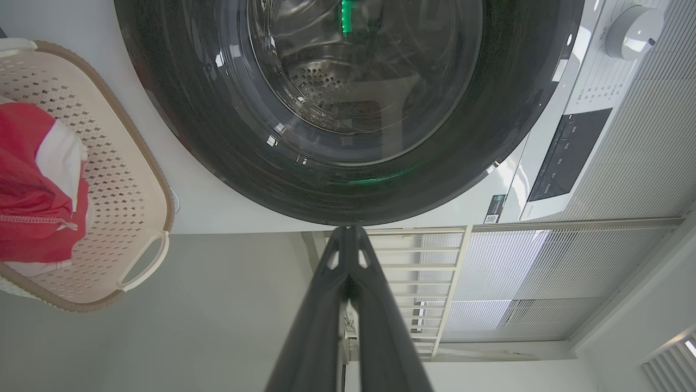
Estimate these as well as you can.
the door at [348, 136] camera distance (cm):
42.5
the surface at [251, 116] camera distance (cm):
37.9
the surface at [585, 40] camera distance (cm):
30.6
